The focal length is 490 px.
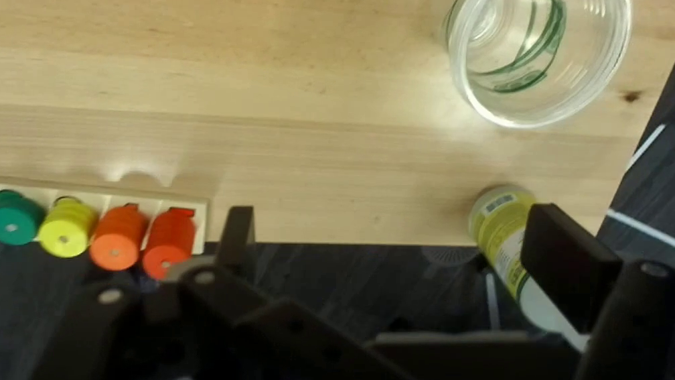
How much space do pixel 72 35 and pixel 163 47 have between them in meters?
0.064

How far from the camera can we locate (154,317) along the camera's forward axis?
0.328ft

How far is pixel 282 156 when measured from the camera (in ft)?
1.388

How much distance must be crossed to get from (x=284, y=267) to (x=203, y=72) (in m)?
1.008

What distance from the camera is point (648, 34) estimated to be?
417mm

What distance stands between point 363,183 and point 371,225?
0.157 ft

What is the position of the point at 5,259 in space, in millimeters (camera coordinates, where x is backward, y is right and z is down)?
(-1232, -863, 181)

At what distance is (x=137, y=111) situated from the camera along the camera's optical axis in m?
0.386

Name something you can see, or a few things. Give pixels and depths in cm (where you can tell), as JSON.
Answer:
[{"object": "nested cups", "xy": [578, 49]}, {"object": "bottle", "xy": [495, 223], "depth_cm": 43.7}]

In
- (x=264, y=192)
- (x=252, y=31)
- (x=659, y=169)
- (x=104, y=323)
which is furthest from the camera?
(x=659, y=169)

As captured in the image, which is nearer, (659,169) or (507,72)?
(507,72)

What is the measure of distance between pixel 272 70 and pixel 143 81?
0.100 metres

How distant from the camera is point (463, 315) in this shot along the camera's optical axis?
4.994 ft

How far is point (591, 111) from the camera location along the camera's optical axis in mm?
444

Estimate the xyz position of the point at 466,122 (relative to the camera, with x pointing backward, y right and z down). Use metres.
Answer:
(-0.433, 0.111, -0.058)

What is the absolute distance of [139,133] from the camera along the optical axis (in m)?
0.395

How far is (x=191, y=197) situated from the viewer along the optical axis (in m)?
0.426

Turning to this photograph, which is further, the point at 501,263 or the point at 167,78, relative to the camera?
the point at 501,263
